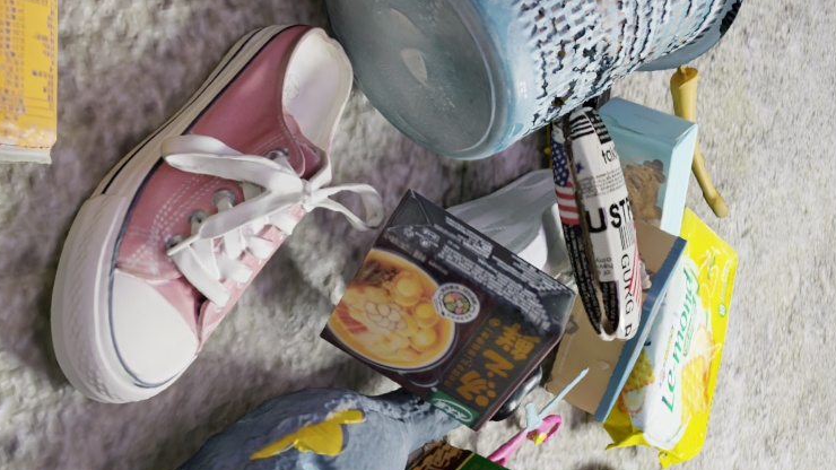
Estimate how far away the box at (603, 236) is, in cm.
71.0
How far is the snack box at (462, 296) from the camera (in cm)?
60.6
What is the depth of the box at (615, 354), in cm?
83.9
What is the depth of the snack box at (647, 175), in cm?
85.5
